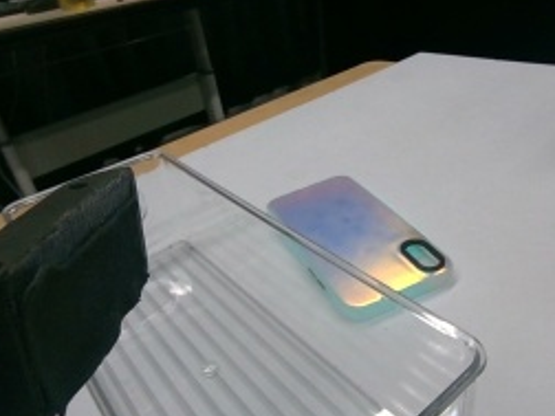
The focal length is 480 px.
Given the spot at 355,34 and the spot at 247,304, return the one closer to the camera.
the spot at 247,304
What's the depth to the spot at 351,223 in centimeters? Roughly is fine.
33 centimeters
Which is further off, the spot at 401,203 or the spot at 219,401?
the spot at 401,203
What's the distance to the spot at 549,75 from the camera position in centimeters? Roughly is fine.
56 centimeters
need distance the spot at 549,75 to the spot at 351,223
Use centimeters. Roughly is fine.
40 centimeters
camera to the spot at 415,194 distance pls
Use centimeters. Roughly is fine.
37 centimeters
